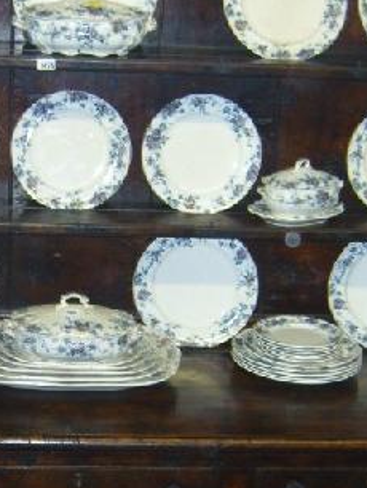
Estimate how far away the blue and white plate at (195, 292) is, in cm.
283.6
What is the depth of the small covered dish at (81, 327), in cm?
257.2
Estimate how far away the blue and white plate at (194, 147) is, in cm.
272.9
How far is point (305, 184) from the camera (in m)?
2.617
